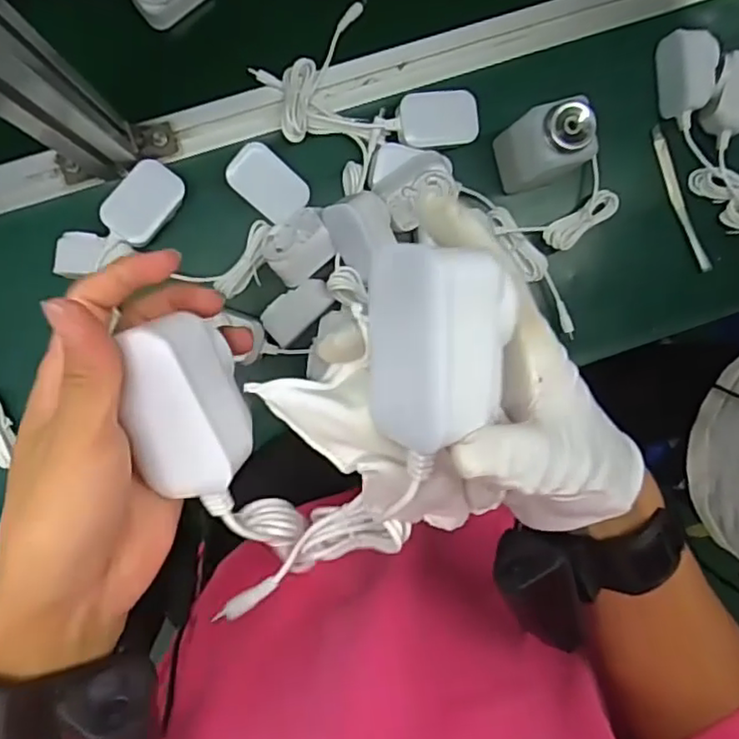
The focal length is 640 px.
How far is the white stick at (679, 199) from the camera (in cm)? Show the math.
Edges: (653, 127), (705, 272)
Physical span: about 14.9 cm
Span in pixels = sqrt((705 - 653)^2 + (272 - 127)^2) = 154 px
Depth = focal length * physical span / span in pixels = 640 * 14.9 / 154 = 61.9 cm
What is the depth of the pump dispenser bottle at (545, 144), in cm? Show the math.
Edges: (494, 154), (597, 129)
Physical span: about 9.1 cm
Span in pixels = sqrt((597 - 494)^2 + (154 - 129)^2) = 106 px
Depth = focal length * physical span / span in pixels = 640 * 9.1 / 106 = 54.9 cm
